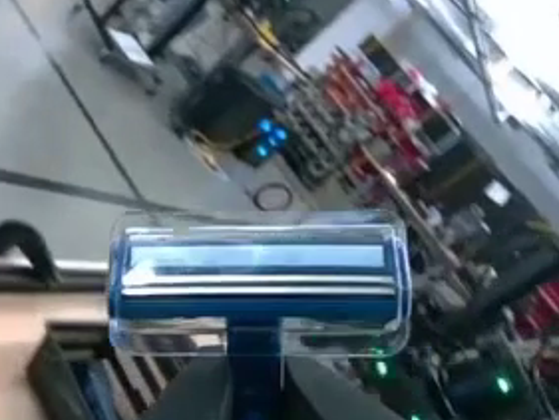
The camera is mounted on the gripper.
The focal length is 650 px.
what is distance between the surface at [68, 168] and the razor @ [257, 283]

9.4 ft

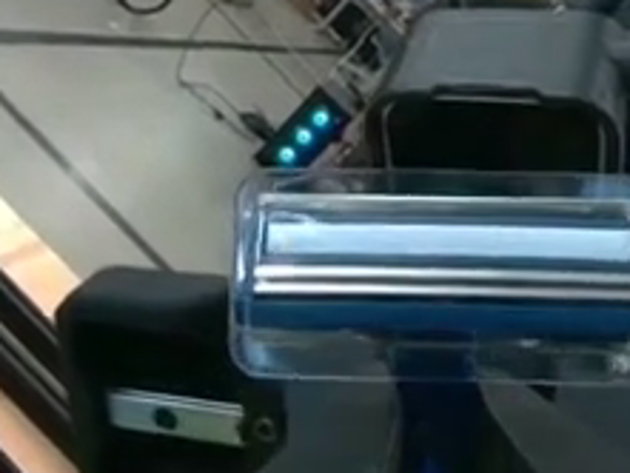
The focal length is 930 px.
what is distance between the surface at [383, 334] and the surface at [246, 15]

15.5 ft

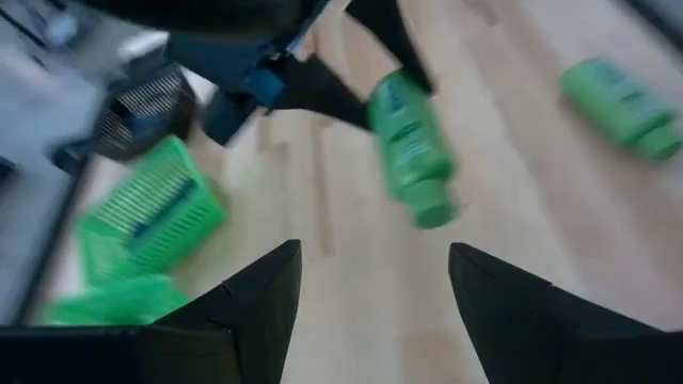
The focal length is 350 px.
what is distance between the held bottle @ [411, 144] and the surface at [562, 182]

0.5 ft

